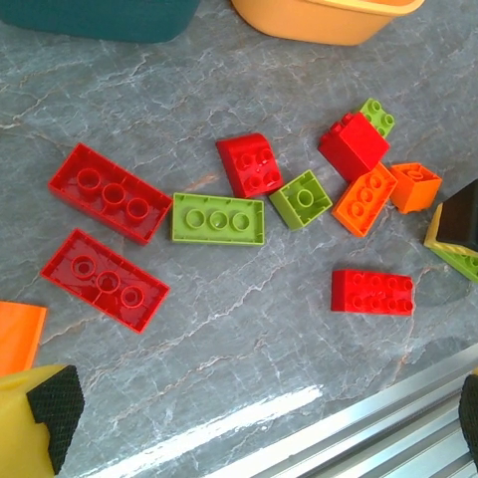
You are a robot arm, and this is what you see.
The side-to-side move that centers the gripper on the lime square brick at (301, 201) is 2.2 cm to the right.
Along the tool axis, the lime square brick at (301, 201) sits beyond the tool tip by 20.8 cm.
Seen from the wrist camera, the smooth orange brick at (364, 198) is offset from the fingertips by 7.7 cm to the right.
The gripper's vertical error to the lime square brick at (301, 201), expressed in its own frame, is 3.0 cm down.
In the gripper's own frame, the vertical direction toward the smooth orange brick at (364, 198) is down.
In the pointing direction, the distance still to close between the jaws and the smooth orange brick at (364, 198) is 23.8 cm.
